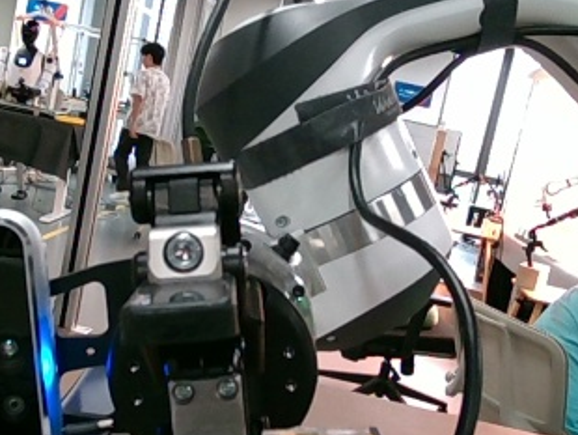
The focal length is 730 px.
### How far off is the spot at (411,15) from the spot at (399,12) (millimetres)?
~7 millimetres

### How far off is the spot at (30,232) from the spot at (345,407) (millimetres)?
~1116 millimetres

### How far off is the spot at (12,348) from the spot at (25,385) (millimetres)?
~16 millimetres

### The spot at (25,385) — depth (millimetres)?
~289 millimetres

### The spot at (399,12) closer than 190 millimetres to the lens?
no

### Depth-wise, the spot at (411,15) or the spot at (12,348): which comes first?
the spot at (12,348)

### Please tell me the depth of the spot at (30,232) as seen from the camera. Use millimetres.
~293 millimetres

